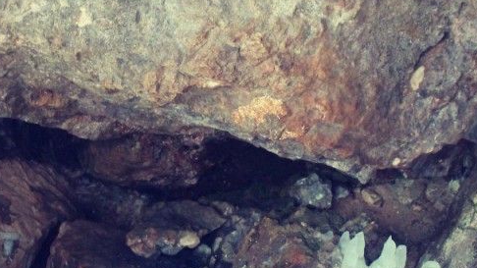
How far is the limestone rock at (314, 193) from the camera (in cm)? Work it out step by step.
Edges: (289, 193), (333, 193)
True span: about 30.6 cm
Apparent span = 333 - 289 = 44 px
Focal length: about 880 px
Depth = focal length * true span / apparent span = 880 * 30.6 / 44 = 612.0 cm
